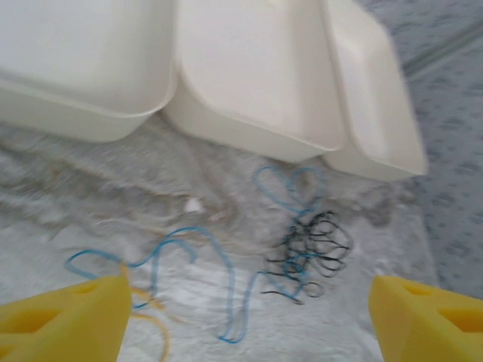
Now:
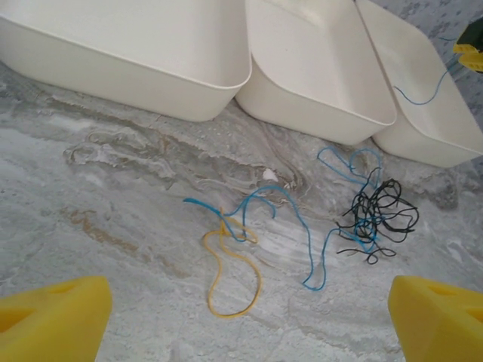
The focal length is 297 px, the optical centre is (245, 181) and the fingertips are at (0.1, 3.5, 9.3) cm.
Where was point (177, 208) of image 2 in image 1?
[64, 264]
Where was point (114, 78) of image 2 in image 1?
out of view
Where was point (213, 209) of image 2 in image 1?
[116, 259]
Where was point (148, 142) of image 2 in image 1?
[26, 172]
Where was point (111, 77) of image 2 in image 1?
out of view
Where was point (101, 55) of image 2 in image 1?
out of view
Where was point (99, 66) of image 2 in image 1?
out of view
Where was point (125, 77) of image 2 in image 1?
out of view
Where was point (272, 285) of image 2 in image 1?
[182, 345]
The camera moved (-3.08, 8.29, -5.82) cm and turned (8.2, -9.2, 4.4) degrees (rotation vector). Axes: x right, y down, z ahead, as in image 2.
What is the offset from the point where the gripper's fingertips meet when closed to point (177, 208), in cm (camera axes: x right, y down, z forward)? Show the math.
Same point in image 1: (64, 264)
Lens distortion: small
Corrected for the turn = (64, 264) rotated by (-8.2, 9.2, -4.4) degrees = (125, 315)
Parallax in y = 315 − 208 = 107 px
Pixels from centre = 315 − 181 = 134 px
Depth = (focal length × move down − pixels from centre × move ahead) / parallax = (297 × 8.29 − 134 × (-5.82)) / 107 = (2462.13 − (-779.88)) / 107 = 3242.01 / 107 = 30.3 cm
Right of the camera = (x − centre x) × depth / focal length = (177 − 245) × 30.3 / 297 = -6.9 cm
Down from the camera = (y − centre y) × depth / focal length = (208 − 181) × 30.3 / 297 = 2.8 cm
From the fingertips = (right, down, depth) − fingertips = (-6.9, 2.8, 30.3) − (0.1, 3.5, 9.3) = (-7.0, -0.7, 21.0) cm
Between the fingers? no
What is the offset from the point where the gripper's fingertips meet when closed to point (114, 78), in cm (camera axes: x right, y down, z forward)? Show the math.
Same point in image 1: out of view, so can't triangulate
Depth ≈ 27.6 cm
Right of the camera ≈ -12.3 cm
Down from the camera ≈ -9.7 cm
From the fingertips = (right, down, depth) − fingertips = (-12.3, -9.7, 27.6) − (0.1, 3.5, 9.3) = (-12.4, -13.2, 18.3) cm
Between the fingers? no
